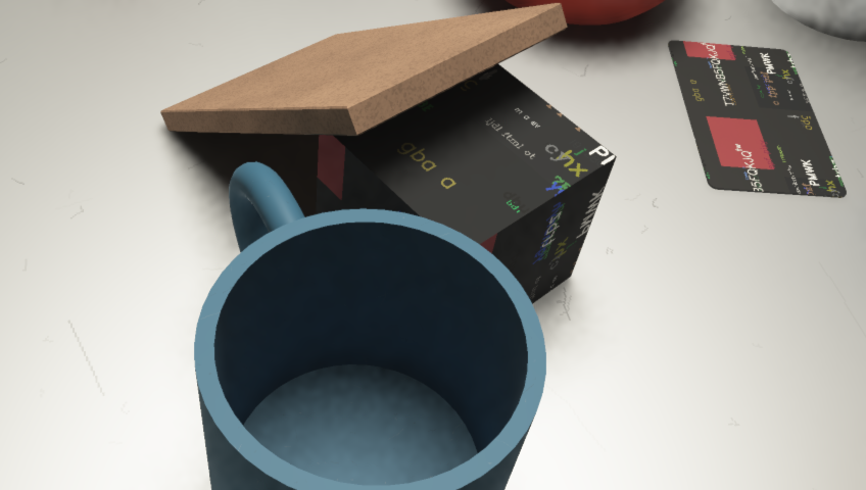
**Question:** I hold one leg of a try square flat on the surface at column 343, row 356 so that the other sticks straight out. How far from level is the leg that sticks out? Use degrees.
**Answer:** 0°

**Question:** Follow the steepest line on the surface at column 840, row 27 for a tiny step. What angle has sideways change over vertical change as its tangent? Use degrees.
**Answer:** 0°

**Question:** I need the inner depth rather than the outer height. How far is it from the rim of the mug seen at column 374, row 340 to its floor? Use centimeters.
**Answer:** 6 cm

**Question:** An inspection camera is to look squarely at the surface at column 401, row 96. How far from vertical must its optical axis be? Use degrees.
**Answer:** 52°

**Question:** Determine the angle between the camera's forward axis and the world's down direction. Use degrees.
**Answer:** 40°

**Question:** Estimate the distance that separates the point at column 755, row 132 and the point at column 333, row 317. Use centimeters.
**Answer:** 20 cm

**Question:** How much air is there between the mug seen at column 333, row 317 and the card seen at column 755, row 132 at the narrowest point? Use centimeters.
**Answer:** 14 cm

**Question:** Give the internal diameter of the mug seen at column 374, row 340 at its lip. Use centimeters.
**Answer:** 7 cm

